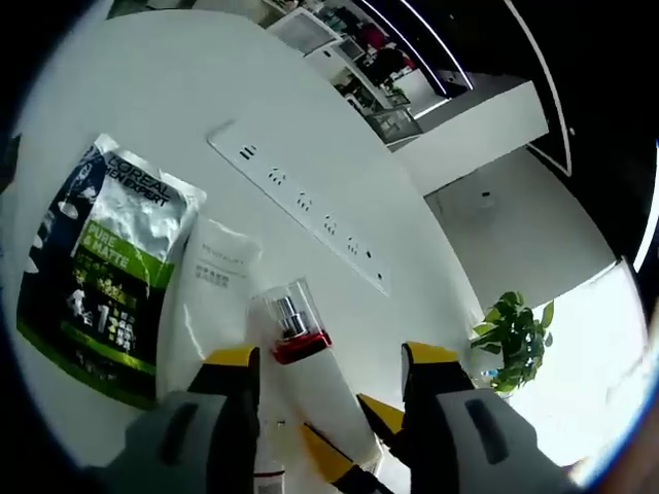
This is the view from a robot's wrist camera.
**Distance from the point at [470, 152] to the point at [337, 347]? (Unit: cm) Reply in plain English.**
The direct distance between the point at [337, 347] and the point at [470, 152] works out to 272.6 centimetres.

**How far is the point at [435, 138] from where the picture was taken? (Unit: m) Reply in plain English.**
The point at [435, 138] is at a depth of 2.053 metres.

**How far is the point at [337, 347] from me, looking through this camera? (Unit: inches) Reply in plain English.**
From the viewpoint of this photo, the point at [337, 347] is 7.5 inches away.

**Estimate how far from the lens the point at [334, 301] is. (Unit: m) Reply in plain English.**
The camera is separated from the point at [334, 301] by 0.215 metres.

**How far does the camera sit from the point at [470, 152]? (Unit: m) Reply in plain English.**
From the viewpoint of this photo, the point at [470, 152] is 2.020 metres away.

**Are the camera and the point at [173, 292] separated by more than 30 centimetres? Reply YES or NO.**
NO

